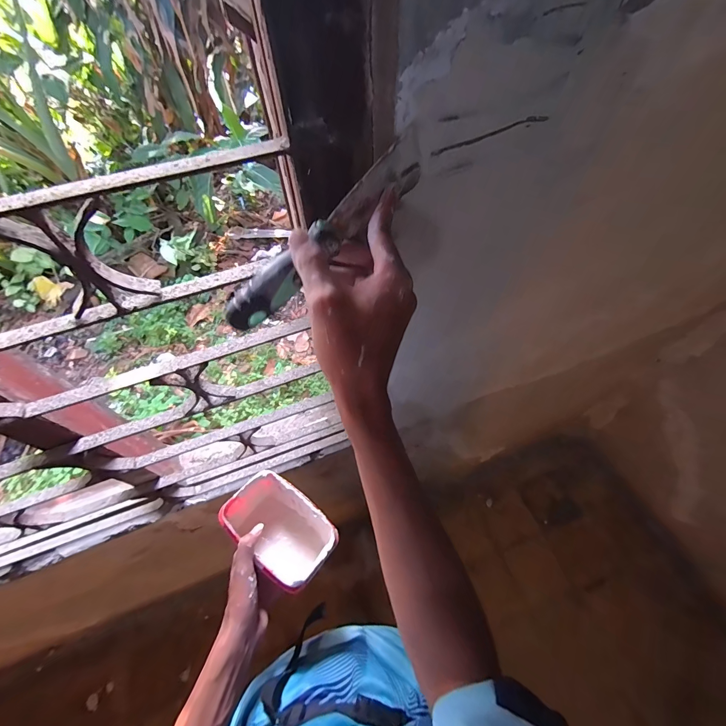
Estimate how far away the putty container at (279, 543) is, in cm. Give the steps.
Edge pixels: (237, 490), (318, 571)
True size across the line of sight ≈ 17.4 cm
Size in pixels = √((318 − 237)² + (571 − 490)²) = 115 px
Focal length ≈ 340 px
Distance = focal length × true size ÷ size in pixels = 340 × 17.4 ÷ 115 = 51.4 cm
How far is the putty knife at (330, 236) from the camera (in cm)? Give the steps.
Edge pixels: (233, 328), (419, 148)
True size across the line of sight ≈ 20.5 cm
Size in pixels = √((419 − 233)² + (328 − 148)²) = 259 px
Distance = focal length × true size ÷ size in pixels = 340 × 20.5 ÷ 259 = 26.9 cm
